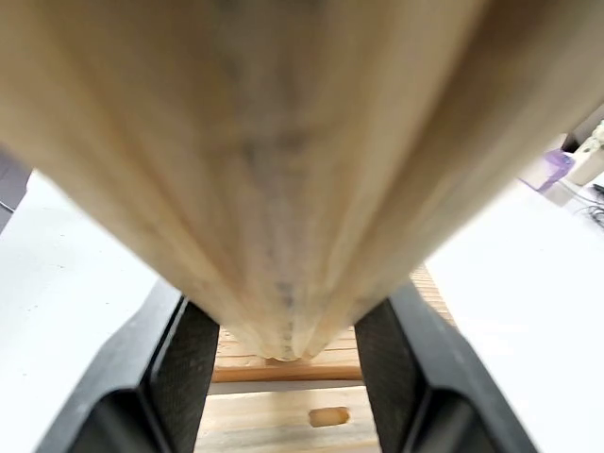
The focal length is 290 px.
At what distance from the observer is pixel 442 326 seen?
0.062 m

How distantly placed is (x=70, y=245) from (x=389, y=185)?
283mm

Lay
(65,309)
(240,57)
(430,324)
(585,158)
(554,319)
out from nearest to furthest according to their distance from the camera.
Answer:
1. (240,57)
2. (430,324)
3. (65,309)
4. (554,319)
5. (585,158)

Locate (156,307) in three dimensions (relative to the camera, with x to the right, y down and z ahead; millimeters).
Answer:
(-32, 15, 66)

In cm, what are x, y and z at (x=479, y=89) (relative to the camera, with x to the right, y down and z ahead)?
(2.2, -1.8, 3.4)

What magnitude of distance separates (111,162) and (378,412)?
7.9 centimetres

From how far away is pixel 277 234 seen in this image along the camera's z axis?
4.8 centimetres

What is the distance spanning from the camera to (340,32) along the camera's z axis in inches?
1.16

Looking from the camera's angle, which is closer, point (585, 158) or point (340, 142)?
point (340, 142)

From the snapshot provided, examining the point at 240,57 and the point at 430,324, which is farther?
the point at 430,324

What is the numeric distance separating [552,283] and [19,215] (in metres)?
0.613

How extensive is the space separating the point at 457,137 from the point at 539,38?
1.2 cm

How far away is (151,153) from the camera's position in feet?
0.125

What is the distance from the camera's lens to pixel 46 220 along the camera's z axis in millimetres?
248

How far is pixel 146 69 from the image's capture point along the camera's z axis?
0.032m

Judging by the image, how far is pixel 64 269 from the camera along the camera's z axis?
0.227 m

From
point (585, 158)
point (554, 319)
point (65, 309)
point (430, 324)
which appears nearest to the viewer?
point (430, 324)

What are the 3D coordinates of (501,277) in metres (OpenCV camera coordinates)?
(0.265, 0.045, 0.371)

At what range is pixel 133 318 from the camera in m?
0.064

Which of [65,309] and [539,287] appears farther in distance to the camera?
[539,287]

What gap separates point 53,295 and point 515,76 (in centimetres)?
27.9

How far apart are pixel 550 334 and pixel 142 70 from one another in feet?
1.454

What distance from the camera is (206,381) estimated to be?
7.9 cm
